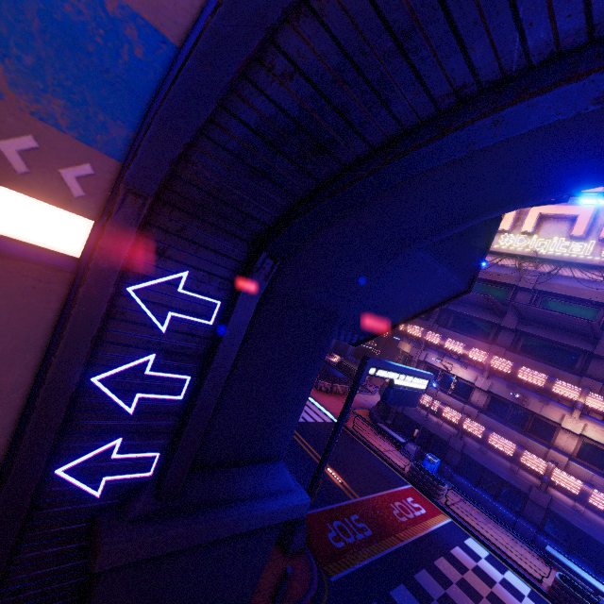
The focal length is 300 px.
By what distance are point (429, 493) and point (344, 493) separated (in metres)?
6.58

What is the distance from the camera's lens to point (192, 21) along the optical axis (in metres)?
2.69

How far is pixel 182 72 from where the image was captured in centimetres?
263

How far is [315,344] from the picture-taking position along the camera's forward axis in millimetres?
6926

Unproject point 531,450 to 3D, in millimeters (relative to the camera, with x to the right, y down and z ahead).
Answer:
(14172, 9167, 18625)

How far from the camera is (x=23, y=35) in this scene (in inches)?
108

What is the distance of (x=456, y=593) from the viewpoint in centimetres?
1191

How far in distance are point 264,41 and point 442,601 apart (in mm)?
16836

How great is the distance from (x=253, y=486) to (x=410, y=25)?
7723 mm

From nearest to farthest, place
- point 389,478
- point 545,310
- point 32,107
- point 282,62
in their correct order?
point 282,62 < point 32,107 < point 545,310 < point 389,478

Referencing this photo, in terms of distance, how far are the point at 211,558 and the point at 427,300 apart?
913 centimetres

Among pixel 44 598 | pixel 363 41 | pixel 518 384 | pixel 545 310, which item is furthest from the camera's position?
pixel 518 384

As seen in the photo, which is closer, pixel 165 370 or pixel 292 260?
pixel 165 370

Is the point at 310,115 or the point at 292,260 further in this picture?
the point at 292,260

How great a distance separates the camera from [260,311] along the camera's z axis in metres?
5.79

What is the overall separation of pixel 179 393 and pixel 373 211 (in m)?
4.55

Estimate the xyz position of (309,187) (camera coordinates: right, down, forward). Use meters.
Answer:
(0.10, -1.62, 4.25)

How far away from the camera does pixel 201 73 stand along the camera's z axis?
263cm

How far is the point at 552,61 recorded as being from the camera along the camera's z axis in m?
2.46

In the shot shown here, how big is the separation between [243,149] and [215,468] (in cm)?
593

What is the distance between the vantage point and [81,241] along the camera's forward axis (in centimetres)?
452

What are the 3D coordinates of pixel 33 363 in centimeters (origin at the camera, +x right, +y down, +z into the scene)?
(-384, 88, 432)
